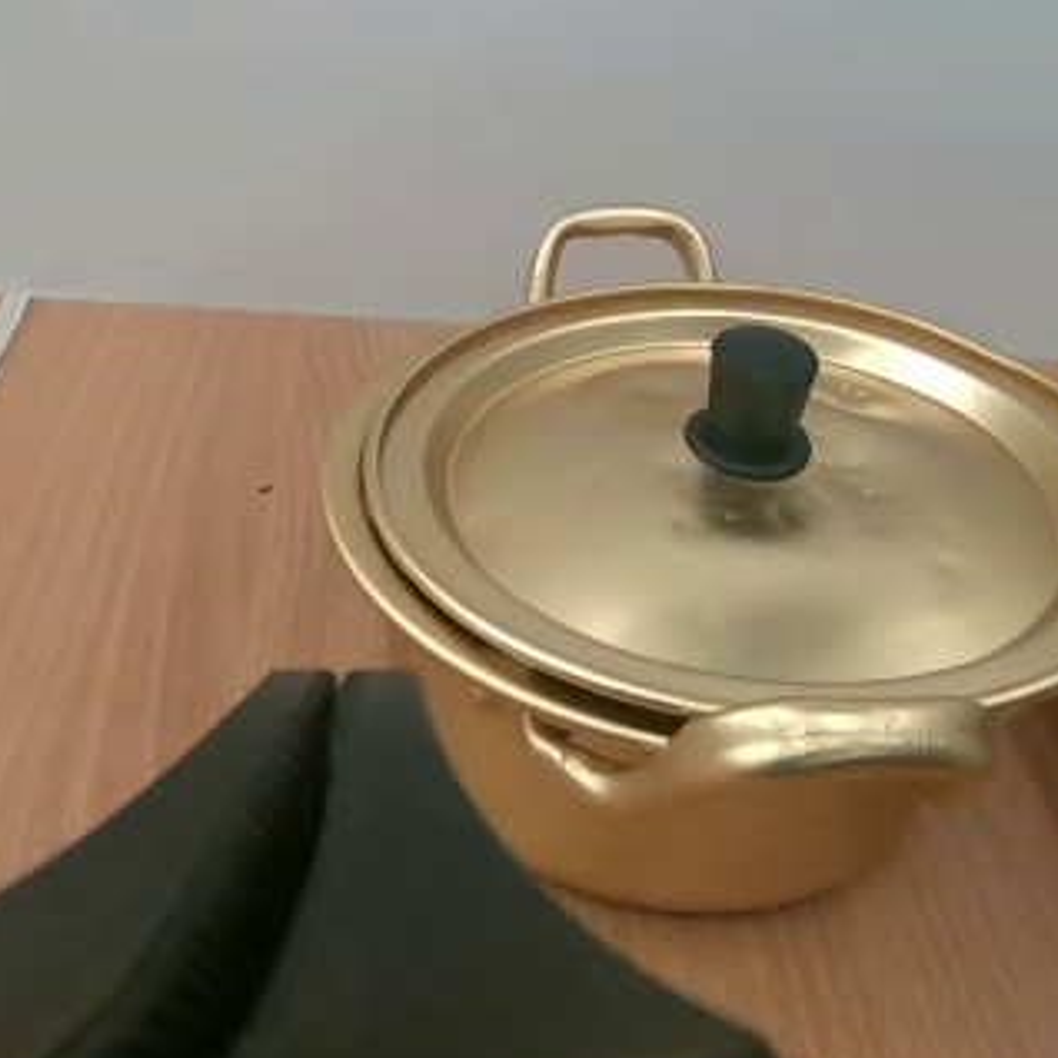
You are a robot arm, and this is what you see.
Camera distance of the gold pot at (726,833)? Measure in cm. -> 24.1
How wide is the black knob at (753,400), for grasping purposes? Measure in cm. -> 2.0
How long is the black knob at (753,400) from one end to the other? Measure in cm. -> 3.4
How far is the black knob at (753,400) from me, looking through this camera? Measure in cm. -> 26.7
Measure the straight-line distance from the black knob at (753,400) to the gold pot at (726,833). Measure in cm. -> 8.5
